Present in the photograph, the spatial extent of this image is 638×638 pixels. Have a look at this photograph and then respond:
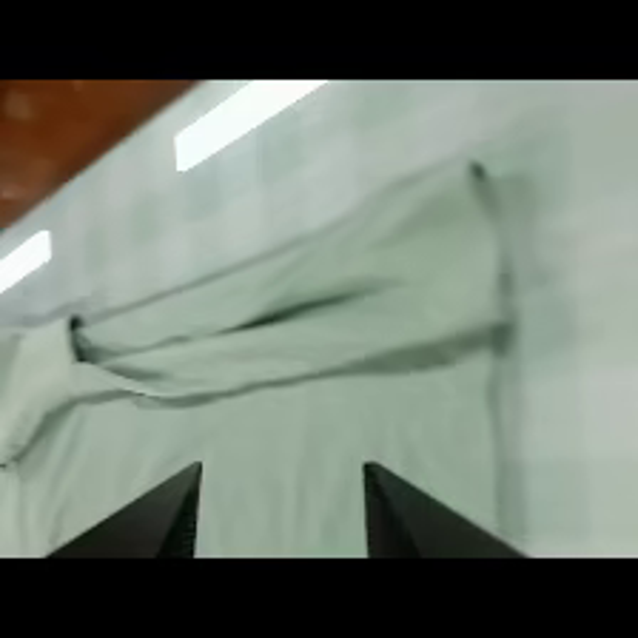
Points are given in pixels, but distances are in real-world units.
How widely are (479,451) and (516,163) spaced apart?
0.141 m

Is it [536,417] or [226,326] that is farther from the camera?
[226,326]

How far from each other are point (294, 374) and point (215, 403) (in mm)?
90

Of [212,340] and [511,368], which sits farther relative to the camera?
[212,340]

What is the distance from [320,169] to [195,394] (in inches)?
7.96

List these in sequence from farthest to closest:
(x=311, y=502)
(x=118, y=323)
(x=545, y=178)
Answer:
1. (x=118, y=323)
2. (x=311, y=502)
3. (x=545, y=178)

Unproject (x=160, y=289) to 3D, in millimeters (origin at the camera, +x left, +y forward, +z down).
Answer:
(96, 538, -54)

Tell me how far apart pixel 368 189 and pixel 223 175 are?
0.133m

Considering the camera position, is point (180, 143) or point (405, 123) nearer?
point (405, 123)

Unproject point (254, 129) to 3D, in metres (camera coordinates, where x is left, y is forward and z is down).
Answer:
(0.015, 0.438, -0.151)

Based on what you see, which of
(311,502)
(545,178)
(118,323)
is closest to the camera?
(545,178)

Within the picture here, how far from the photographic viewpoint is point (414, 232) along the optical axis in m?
0.356

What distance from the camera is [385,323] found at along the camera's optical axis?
36.8 centimetres

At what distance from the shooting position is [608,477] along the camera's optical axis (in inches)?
11.28

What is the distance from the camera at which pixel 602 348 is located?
0.939 feet

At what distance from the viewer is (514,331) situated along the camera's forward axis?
31.5cm

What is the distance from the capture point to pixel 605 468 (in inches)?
11.30

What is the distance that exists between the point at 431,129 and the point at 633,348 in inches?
5.84

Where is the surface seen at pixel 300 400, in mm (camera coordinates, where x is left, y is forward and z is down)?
(-15, 425, 30)

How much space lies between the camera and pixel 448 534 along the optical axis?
14.3cm

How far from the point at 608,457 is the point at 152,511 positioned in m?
0.218

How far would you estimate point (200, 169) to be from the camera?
19.07 inches

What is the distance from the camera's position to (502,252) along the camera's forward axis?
32.0 cm
